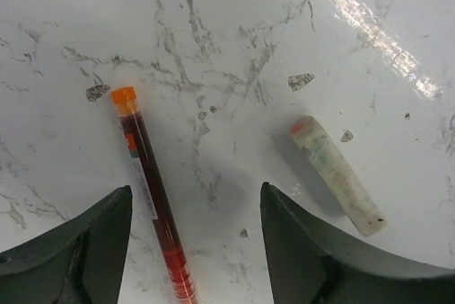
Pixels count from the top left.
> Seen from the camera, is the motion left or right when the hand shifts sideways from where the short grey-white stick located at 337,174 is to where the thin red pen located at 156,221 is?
left
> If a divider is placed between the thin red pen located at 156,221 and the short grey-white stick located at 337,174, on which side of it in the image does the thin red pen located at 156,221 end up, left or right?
left
